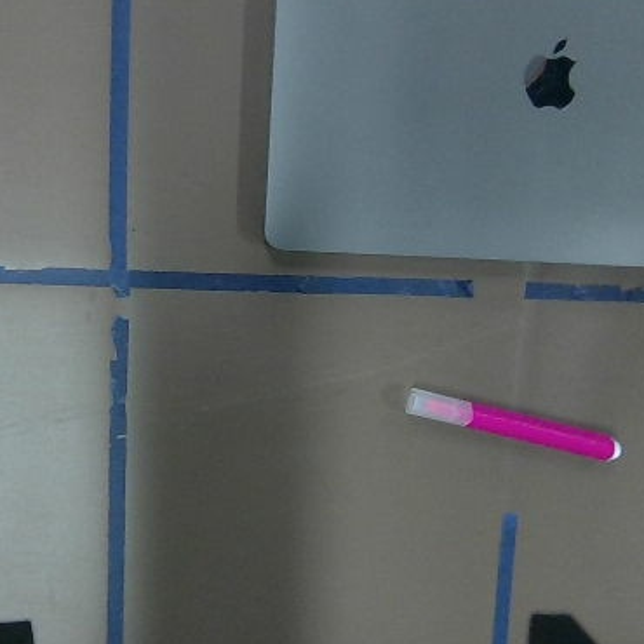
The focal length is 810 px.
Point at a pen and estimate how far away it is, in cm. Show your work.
Location: (510, 423)
Opposite edges: (407, 399), (622, 452)
Size in the image = √((622 − 407)² + (452 − 399)²) = 221 px
Real size ≈ 13.5 cm
Distance from the camera = focal length × real size ÷ size in the image = 810 × 13.5 ÷ 221 = 49.5 cm
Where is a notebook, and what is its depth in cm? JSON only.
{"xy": [524, 93], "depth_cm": 44.6}
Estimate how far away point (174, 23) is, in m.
0.435
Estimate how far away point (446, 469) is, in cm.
48.4
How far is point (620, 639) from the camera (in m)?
0.509
